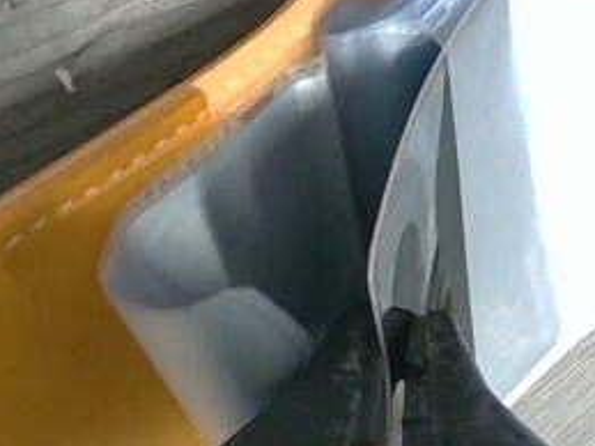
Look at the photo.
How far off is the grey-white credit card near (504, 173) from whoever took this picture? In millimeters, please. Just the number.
155

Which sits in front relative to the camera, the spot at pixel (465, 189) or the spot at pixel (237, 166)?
spot at pixel (237, 166)

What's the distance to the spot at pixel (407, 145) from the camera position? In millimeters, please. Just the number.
133

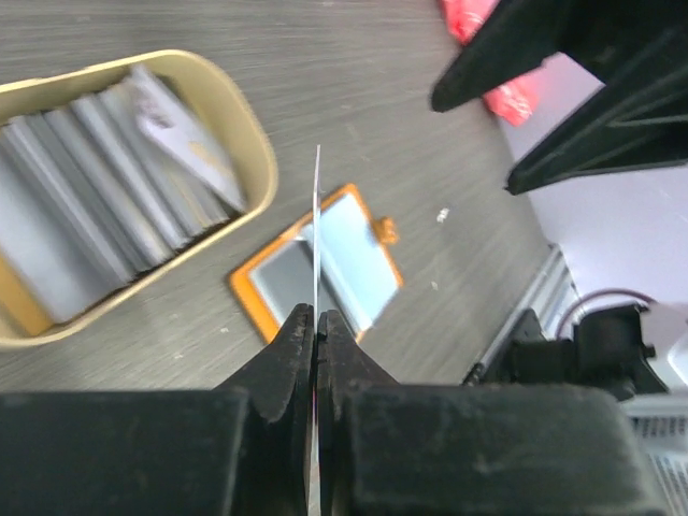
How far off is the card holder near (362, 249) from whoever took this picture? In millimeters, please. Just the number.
385

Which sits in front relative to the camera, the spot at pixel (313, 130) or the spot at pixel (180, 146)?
spot at pixel (180, 146)

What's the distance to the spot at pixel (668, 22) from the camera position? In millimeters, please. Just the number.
179

